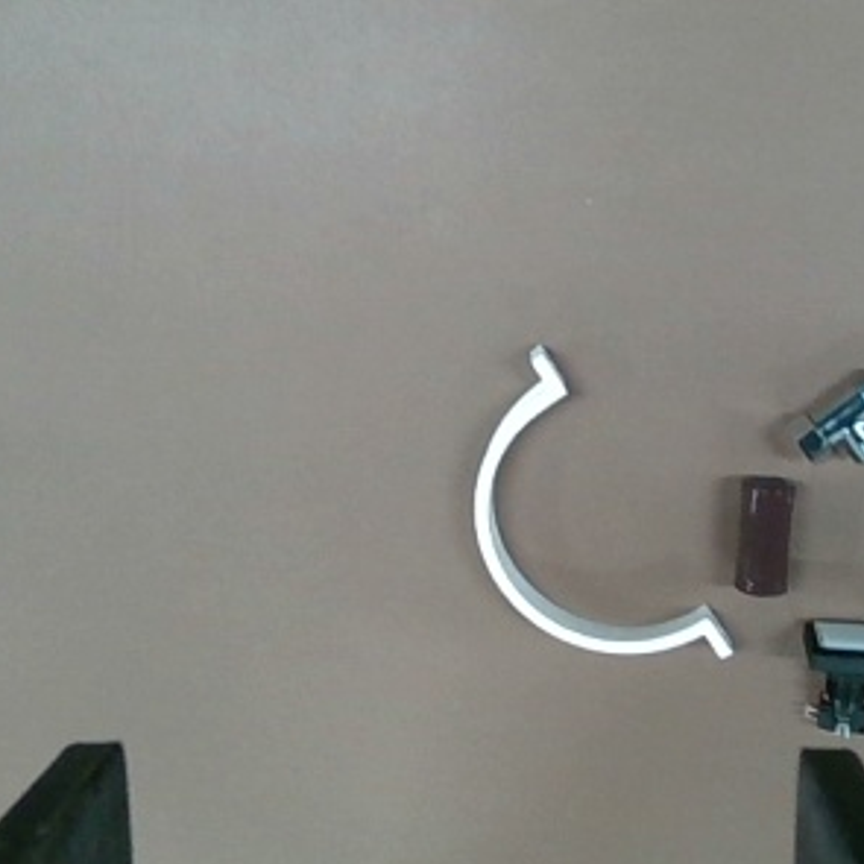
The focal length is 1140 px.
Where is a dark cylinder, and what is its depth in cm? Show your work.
Position in the image: (768, 496)
Opposite edges: (763, 596), (767, 479)
Apparent span = sqrt((767 - 763)**2 + (596 - 479)**2) = 117 px
Real span ~ 6.4 cm
Depth = focal length * real span / apparent span = 1140 * 6.4 / 117 = 62.4 cm
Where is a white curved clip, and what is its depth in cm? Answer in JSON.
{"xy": [560, 622], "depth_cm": 63.8}
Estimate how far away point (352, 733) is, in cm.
67.6
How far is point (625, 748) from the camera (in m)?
0.665
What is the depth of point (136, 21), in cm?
61.1
